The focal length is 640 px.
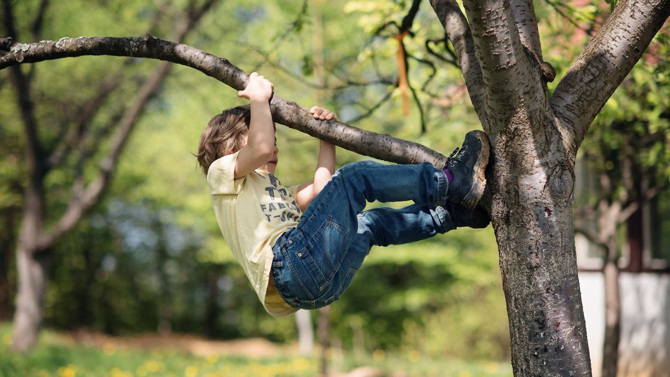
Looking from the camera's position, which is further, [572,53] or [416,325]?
[416,325]

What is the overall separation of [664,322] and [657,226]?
122 cm

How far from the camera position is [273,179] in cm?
271

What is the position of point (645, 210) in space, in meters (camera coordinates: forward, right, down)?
(7.98, 3.88, 0.28)

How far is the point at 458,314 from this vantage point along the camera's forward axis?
1291 cm

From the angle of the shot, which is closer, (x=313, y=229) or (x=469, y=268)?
(x=313, y=229)

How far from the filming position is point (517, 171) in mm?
2010

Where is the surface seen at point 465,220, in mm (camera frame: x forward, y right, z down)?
(2512, 515, 127)

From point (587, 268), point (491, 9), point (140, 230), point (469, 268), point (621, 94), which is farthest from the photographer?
point (140, 230)

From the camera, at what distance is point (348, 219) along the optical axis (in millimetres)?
2408

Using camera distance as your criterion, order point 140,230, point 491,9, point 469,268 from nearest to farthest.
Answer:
point 491,9
point 469,268
point 140,230

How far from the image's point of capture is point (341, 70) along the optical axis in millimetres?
9203

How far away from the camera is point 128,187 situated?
47.8 ft

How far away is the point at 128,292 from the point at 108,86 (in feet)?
26.0

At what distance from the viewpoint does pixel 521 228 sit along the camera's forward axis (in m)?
1.98

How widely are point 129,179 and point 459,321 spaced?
7884 mm

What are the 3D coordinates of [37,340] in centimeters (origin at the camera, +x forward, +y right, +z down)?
(919, -428, 218)

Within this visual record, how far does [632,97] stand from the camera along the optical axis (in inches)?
190

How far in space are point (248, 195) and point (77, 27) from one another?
8853 millimetres

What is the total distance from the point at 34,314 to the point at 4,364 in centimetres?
240

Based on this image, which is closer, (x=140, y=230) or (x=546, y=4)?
(x=546, y=4)

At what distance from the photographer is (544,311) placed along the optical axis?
1932 millimetres

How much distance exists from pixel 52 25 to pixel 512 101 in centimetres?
949
